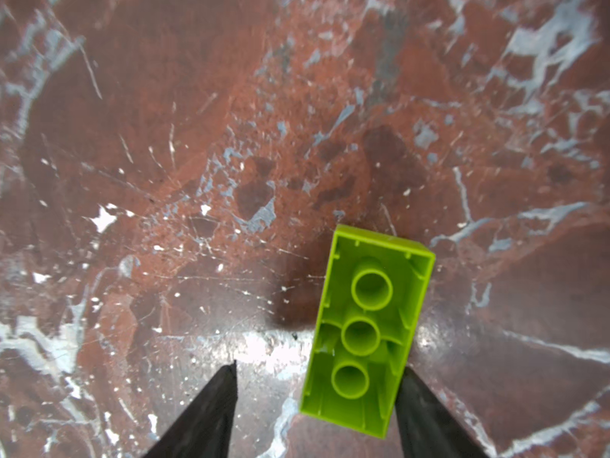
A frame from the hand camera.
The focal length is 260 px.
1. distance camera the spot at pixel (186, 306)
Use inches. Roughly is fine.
That's 5 in.
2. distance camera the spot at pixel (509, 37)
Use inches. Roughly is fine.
That's 3 in.
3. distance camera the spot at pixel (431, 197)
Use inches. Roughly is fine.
That's 4 in.
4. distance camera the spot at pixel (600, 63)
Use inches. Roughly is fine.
That's 3 in.
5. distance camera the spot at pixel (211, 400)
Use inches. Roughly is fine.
That's 3 in.
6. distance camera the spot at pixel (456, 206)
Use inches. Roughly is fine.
That's 4 in.
